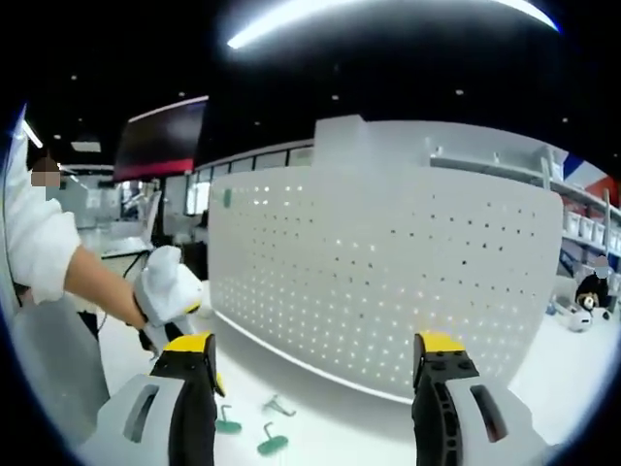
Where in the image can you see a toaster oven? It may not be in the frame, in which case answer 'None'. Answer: None
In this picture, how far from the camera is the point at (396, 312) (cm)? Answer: 25.9
